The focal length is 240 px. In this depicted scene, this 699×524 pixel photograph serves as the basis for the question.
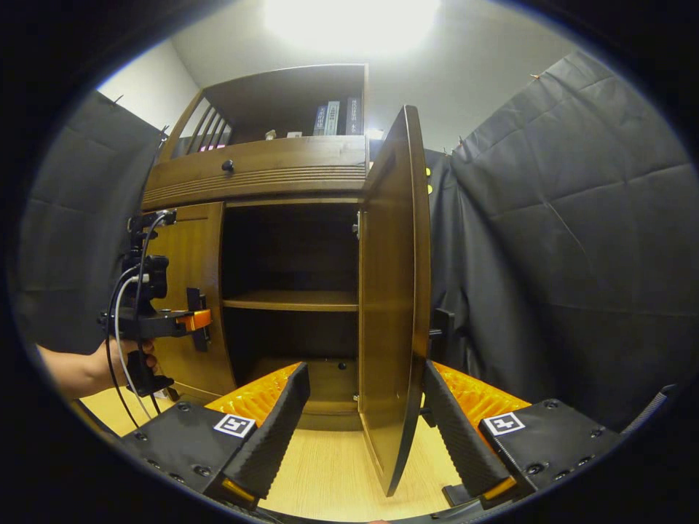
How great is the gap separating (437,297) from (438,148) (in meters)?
1.166

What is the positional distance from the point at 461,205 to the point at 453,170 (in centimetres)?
31.9

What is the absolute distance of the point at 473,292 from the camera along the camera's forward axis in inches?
39.01

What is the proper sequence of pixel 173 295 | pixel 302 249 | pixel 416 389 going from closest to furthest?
1. pixel 416 389
2. pixel 173 295
3. pixel 302 249

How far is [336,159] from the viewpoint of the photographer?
0.431 meters

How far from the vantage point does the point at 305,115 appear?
768 mm

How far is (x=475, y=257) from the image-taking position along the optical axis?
3.365ft

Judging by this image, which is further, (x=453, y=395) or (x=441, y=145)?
(x=441, y=145)

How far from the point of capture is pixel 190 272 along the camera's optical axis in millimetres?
409

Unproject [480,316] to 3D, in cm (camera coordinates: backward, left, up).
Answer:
(-92.8, -59.7, -28.2)

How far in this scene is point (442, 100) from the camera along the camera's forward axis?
1.245 m

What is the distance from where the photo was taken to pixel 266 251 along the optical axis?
78.8 centimetres

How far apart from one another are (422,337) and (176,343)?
0.547 meters

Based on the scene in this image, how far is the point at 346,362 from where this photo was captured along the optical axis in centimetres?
74.7

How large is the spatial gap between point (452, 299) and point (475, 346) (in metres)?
0.337

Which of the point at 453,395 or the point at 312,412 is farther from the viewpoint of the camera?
the point at 312,412

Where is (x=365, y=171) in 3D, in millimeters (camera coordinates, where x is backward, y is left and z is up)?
(-427, -28, 202)

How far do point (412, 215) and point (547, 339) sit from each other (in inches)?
33.57

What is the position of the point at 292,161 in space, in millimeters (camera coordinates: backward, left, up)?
(-428, 119, 233)

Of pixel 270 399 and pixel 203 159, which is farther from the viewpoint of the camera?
pixel 203 159

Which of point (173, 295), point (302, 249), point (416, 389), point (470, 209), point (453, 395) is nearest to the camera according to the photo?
point (453, 395)

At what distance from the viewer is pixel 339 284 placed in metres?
0.805

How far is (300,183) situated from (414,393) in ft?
1.380
